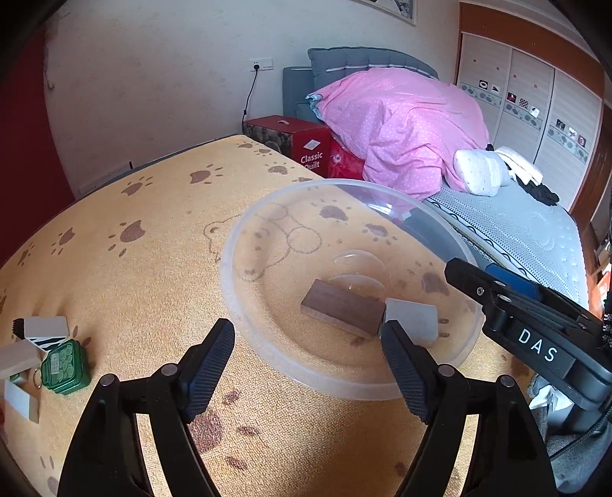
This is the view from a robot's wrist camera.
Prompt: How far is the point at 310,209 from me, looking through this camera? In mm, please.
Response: 271

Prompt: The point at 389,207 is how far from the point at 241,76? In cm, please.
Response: 150.6

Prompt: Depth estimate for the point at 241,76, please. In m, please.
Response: 1.131

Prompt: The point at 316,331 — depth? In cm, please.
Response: 17.1

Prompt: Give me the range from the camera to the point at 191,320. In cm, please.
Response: 16.8

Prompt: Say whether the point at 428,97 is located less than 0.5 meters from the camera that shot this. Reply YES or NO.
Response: NO.

